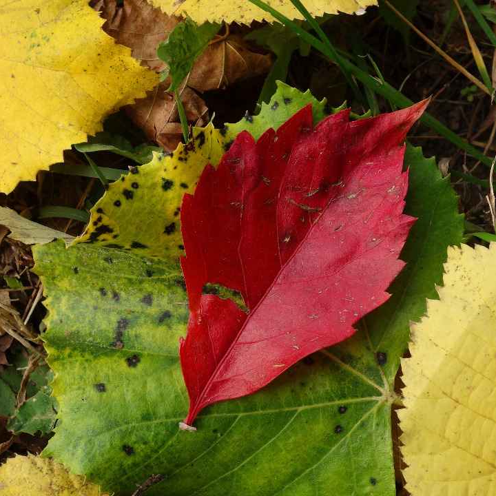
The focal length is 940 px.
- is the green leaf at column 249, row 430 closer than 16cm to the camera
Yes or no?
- no
